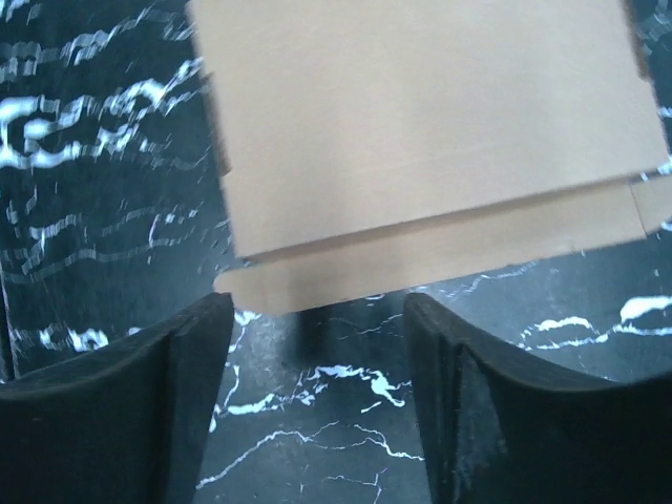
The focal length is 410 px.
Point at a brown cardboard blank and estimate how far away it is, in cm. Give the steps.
Pixel: (454, 246)
Edges: (232, 292), (635, 207)
Apparent size = √((635 - 232)² + (292 - 207)²) = 412 px
Real size ≈ 21.5 cm
Depth = focal length · real size / apparent size = 410 · 21.5 / 412 = 21.4 cm
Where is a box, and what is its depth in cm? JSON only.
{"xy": [410, 144], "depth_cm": 18.8}
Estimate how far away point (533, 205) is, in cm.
21.3
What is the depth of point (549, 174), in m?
0.18
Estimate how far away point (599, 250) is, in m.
0.21
